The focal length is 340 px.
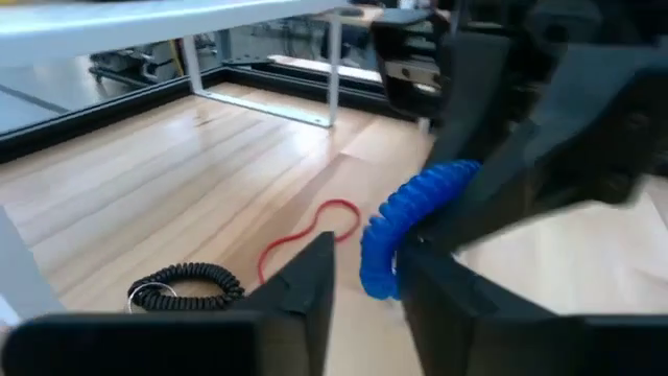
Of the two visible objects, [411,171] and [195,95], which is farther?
[195,95]

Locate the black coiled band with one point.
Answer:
(185, 284)

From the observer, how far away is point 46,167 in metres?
0.29

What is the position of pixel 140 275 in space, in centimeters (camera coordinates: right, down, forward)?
(-11.8, 5.1, 20.2)

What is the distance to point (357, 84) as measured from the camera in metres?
0.48

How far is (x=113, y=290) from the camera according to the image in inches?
7.51

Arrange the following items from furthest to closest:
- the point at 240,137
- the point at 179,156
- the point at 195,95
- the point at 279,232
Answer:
the point at 195,95 → the point at 240,137 → the point at 179,156 → the point at 279,232

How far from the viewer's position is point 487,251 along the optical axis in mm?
240

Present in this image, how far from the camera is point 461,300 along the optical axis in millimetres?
63

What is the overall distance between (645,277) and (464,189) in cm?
21.7

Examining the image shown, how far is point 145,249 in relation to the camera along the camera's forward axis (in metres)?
0.22

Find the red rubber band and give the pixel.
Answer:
(309, 230)

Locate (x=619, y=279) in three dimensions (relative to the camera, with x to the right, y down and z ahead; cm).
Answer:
(18.9, 5.9, 22.4)

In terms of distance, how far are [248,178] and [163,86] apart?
233mm

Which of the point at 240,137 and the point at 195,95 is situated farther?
the point at 195,95

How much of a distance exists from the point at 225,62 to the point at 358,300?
0.47 m

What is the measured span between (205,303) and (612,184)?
0.612 ft

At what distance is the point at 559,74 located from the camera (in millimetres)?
106

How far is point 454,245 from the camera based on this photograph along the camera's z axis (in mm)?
104
